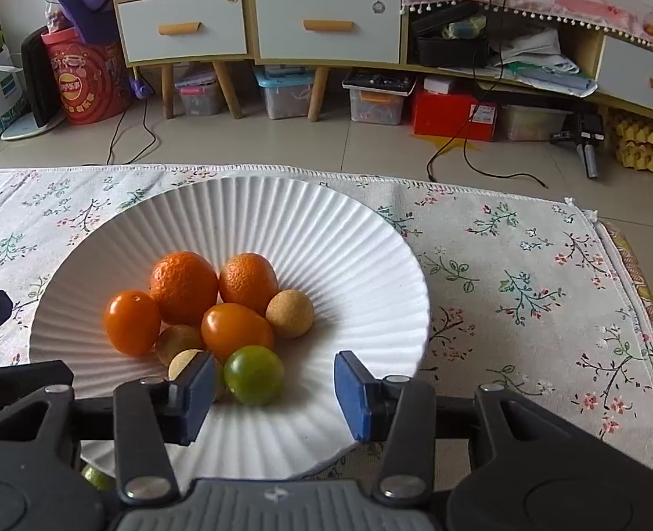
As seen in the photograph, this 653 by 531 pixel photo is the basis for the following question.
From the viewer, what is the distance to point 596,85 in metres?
0.875

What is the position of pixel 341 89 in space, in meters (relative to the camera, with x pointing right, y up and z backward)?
(0.052, 0.497, -1.161)

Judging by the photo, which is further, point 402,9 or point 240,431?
point 402,9

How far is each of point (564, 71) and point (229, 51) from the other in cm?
88.8

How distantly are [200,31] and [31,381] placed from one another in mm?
1098

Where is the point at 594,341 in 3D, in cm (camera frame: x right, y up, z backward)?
(17.2, -4.8, -23.4)

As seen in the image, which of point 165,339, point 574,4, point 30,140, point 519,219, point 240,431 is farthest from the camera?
point 30,140

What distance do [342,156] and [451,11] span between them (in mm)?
462

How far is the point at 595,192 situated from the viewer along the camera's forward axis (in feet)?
3.191

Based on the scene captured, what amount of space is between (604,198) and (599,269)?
87.6 cm

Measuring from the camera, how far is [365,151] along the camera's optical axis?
106.3 centimetres

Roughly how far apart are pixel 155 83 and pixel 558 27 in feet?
3.956

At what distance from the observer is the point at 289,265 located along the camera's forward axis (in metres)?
0.264

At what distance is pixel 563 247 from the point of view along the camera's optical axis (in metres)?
0.296

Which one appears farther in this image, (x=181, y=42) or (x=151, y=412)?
(x=181, y=42)

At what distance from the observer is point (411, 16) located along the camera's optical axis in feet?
3.006

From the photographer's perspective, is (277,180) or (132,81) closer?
(277,180)

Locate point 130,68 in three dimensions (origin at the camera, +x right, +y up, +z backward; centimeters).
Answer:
(-59.6, 61.9, -114.5)

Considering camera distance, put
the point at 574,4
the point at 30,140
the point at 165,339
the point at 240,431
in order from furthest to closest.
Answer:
the point at 30,140 > the point at 574,4 > the point at 165,339 > the point at 240,431

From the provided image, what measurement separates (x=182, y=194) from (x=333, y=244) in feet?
0.361

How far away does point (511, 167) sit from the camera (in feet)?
3.364

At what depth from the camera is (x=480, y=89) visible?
40.20 inches

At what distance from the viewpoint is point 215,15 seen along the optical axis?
3.122 feet
